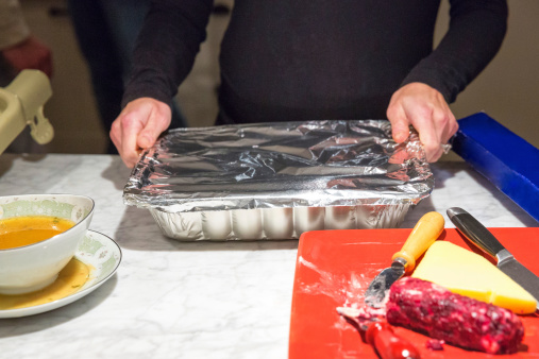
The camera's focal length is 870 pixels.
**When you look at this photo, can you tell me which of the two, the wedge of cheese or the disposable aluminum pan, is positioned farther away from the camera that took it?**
The disposable aluminum pan is farther.

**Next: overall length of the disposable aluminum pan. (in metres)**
Roughly 0.314 m at its longest.

